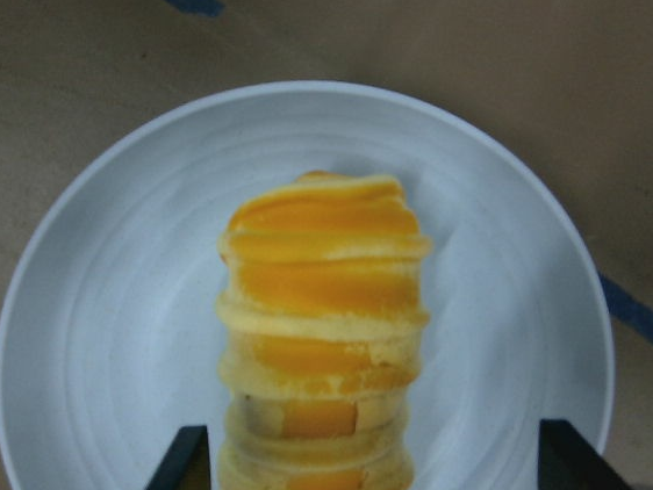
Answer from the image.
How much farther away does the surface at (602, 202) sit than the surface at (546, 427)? 5.7cm.
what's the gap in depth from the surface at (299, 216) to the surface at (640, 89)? 3.9cm.
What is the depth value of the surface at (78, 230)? 17.0cm.
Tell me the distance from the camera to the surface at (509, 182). 17.1cm.
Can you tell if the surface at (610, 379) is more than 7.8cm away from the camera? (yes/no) Yes.
